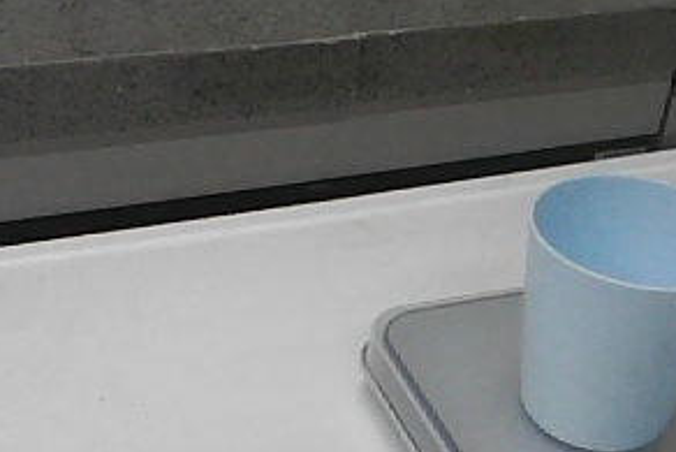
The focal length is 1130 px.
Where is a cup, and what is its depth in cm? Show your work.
Position in the image: (637, 263)
Edges: (597, 451), (650, 182)
Size in pixels = sqrt((650 - 597)^2 + (451 - 182)^2) = 274 px
Physical size: about 10.1 cm
Distance from the camera = focal length * physical size / size in pixels = 1130 * 10.1 / 274 = 41.7 cm
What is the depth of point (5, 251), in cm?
57.2
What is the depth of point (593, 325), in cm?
38.0
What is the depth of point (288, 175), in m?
0.626
